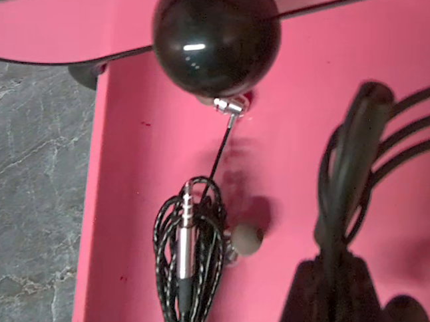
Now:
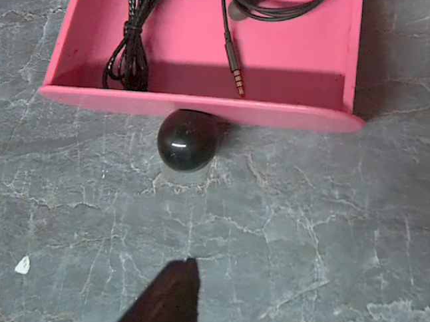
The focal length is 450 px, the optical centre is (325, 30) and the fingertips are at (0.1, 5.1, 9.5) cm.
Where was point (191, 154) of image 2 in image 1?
out of view
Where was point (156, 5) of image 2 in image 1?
[207, 315]
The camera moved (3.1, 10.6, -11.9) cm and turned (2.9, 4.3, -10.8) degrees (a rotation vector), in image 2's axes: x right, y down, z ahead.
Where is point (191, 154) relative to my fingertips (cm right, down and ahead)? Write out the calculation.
Match in image 1: out of view, so can't triangulate
Depth by eye ~ 22.1 cm
Right of the camera ~ -6.6 cm
Down from the camera ~ 5.7 cm
Offset = (right, down, depth) - fingertips = (-6.6, 5.7, 22.1) - (0.1, 5.1, 9.5) = (-6.7, 0.6, 12.6) cm
Would the fingertips close on that exact spot? no
